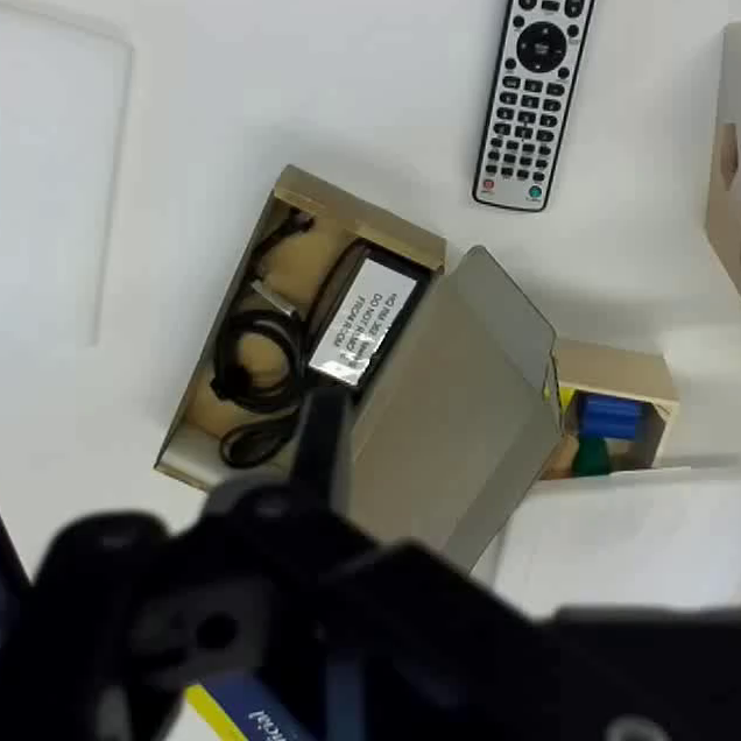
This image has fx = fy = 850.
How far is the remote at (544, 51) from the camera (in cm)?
51.0
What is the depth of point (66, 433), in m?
0.715
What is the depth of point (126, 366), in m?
0.677
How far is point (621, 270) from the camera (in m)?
0.604
